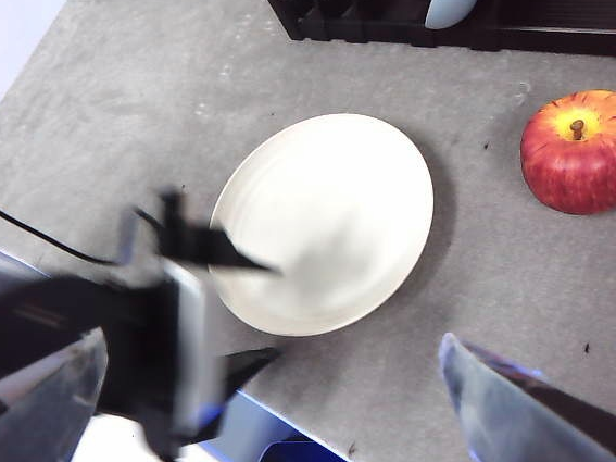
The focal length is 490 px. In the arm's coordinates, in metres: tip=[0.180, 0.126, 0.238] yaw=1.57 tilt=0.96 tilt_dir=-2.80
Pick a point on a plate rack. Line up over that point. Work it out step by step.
Plate rack: pixel (388, 21)
Spot straight below the gripper: (428, 454)
Gap right in the picture ≈ 0.024 m, after correcting for the viewing angle (in raw pixels, the point is left of the landing spot)
Gap up in the picture ≈ 0.362 m
Picture right, in the arm's axes = (cos(yaw), sin(yaw)) = (cos(1.57), sin(1.57)) = (0.001, 1.000)
Picture up, in the arm's axes = (-sin(yaw), cos(yaw)) = (-1.000, 0.001)
Move = gap right × picture right + gap up × picture up = 0.024 × (0.001, 1.000) + 0.362 × (-1.000, 0.001) = (-0.362, 0.024) m
New position = tip + move = (0.180, 0.126) + (-0.362, 0.024) = (-0.182, 0.150) m
Length of the move = √((-0.362)² + 0.024²) = 0.363 m
Lined up already (within 0.02 m)? 0.363 ≥ 0.02, so no
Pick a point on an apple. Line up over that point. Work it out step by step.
Apple: pixel (573, 152)
Spot straight below the gripper: (428, 454)
Gap right in the picture ≈ 0.117 m
Gap up in the picture ≈ 0.150 m
Picture right, in the arm's axes = (cos(yaw), sin(yaw)) = (cos(1.57), sin(1.57)) = (0.001, 1.000)
Picture up, in the arm's axes = (-sin(yaw), cos(yaw)) = (-1.000, 0.001)
Move = gap right × picture right + gap up × picture up = 0.117 × (0.001, 1.000) + 0.150 × (-1.000, 0.001) = (-0.150, 0.117) m
New position = tip + move = (0.180, 0.126) + (-0.150, 0.117) = (0.030, 0.243) m
Length of the move = √((-0.150)² + 0.117²) = 0.190 m
Lined up already (within 0.02 m)? 0.190 ≥ 0.02, so no
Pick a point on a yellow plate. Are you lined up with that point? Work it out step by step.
Yellow plate: pixel (335, 212)
Spot straight below the gripper: (428, 454)
Gap right in the picture ≈ -0.049 m
Gap up in the picture ≈ 0.197 m
Picture right, in the arm's axes = (cos(yaw), sin(yaw)) = (cos(1.57), sin(1.57)) = (0.001, 1.000)
Picture up, in the arm's axes = (-sin(yaw), cos(yaw)) = (-1.000, 0.001)
Move = gap right × picture right + gap up × picture up = -0.049 × (0.001, 1.000) + 0.197 × (-1.000, 0.001) = (-0.197, -0.049) m
New position = tip + move = (0.180, 0.126) + (-0.197, -0.049) = (-0.017, 0.077) m
Length of the move = √((-0.197)² + (-0.049)²) = 0.203 m
Lined up (within 0.02 m)? 0.203 ≥ 0.02, so no
